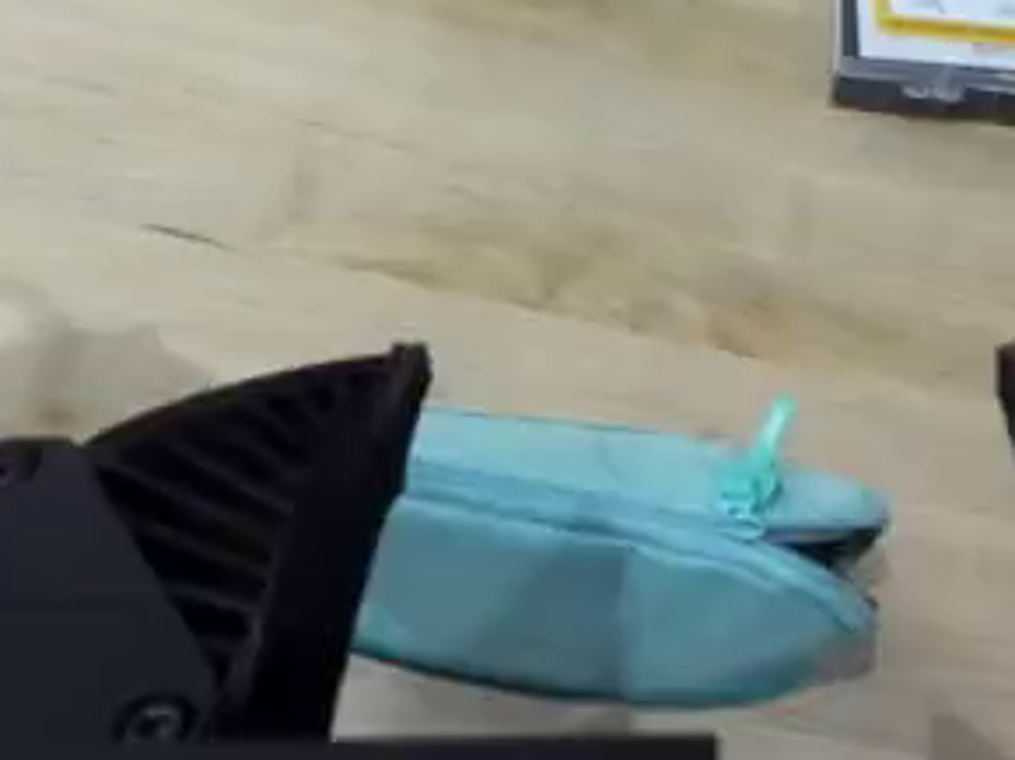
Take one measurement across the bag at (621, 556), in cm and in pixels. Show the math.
Actual size ≈ 8.8 cm
Edge pixels: (621, 429), (621, 702)
Size in the image = 702 - 429 = 273 px
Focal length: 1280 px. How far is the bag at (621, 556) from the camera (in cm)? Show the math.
Depth = focal length × actual size / size in the image = 1280 × 8.8 / 273 = 41.3 cm
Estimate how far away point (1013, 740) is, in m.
0.45
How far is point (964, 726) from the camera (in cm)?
45.0
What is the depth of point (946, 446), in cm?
50.3
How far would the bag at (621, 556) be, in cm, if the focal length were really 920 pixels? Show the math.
Depth = focal length × actual size / size in the image = 920 × 8.8 / 273 = 29.7 cm
